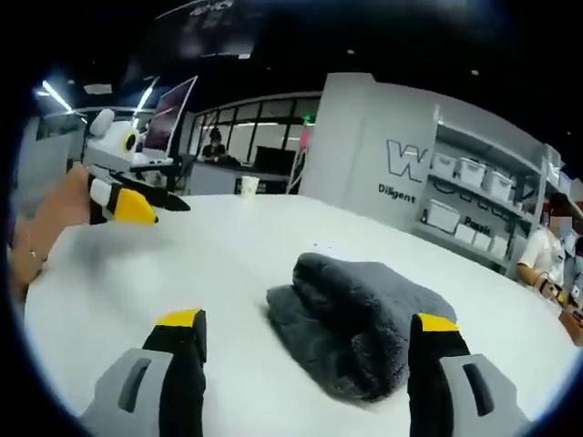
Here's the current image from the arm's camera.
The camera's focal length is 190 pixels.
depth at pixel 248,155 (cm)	425.2
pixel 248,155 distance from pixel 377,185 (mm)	3141
